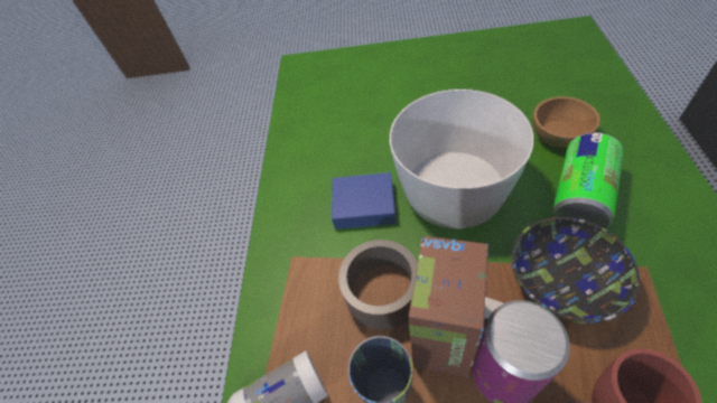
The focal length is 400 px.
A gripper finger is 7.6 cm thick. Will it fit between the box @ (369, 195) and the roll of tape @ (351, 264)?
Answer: no
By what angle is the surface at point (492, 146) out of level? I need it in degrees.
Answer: 79
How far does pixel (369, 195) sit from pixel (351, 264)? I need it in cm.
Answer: 11.9
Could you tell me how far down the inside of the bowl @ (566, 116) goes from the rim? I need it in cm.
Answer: 3.3
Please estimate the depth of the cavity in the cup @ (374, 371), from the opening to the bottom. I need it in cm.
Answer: 7.5
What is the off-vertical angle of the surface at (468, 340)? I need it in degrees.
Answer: 0
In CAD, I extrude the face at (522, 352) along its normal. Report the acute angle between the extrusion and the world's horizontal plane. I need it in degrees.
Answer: 90
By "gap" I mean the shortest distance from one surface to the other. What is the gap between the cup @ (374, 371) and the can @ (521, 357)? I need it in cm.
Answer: 6.4
